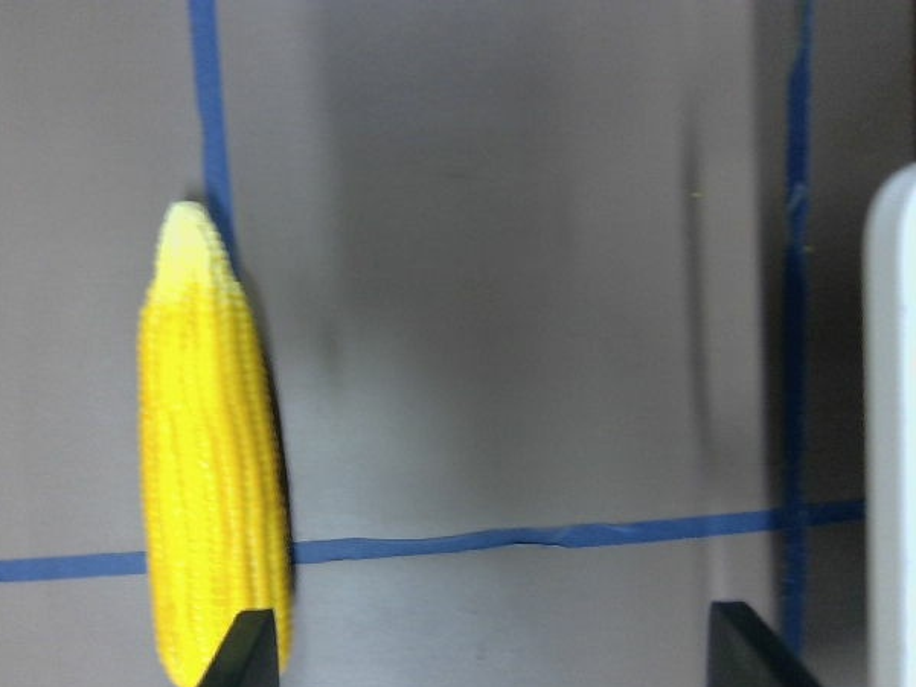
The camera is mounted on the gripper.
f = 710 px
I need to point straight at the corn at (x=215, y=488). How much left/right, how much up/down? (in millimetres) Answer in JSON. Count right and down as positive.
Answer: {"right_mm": -93, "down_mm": -2}
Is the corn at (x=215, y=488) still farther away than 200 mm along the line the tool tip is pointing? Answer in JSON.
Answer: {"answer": false}
